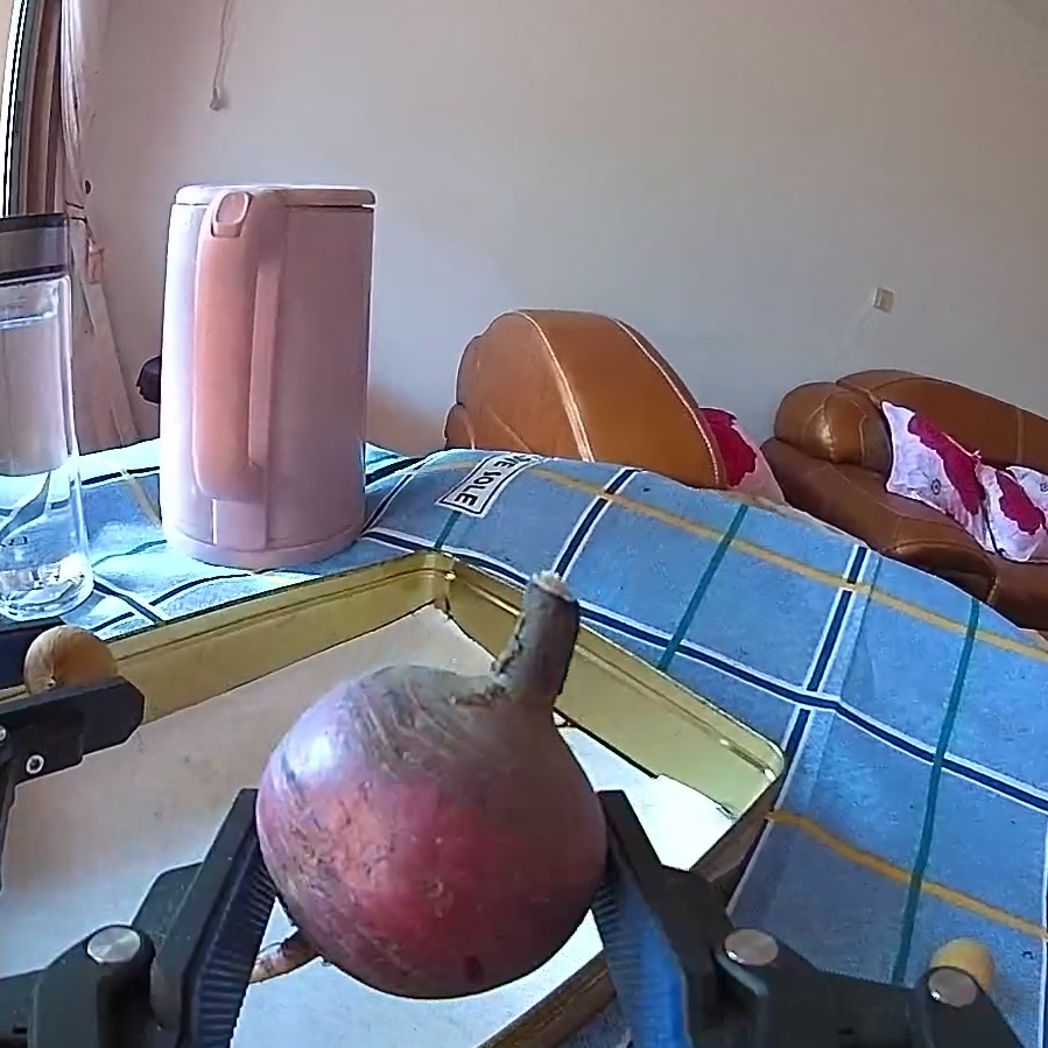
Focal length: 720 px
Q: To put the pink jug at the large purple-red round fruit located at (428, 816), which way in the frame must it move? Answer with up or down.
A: down
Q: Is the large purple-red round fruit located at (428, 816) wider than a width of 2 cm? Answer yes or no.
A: yes
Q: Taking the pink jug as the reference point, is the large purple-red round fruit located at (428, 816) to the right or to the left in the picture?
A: right
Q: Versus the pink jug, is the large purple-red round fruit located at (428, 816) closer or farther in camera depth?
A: closer
